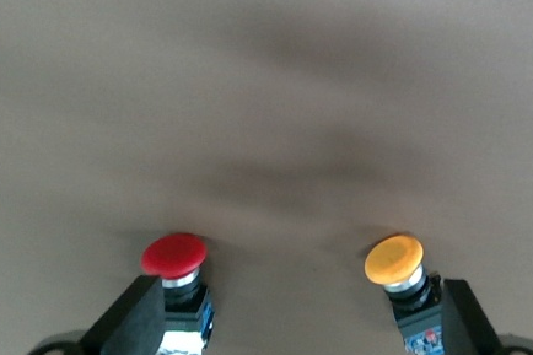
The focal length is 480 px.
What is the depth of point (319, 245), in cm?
31.3
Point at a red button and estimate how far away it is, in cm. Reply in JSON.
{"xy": [176, 256], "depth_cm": 29.2}
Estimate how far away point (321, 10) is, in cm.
26.9
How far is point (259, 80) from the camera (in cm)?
28.0
